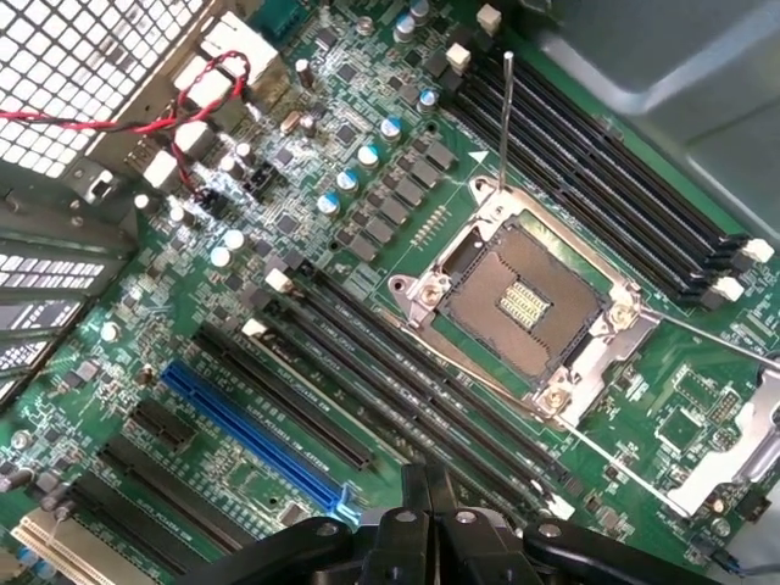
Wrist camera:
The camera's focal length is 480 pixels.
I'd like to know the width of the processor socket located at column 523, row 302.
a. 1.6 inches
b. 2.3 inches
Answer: b
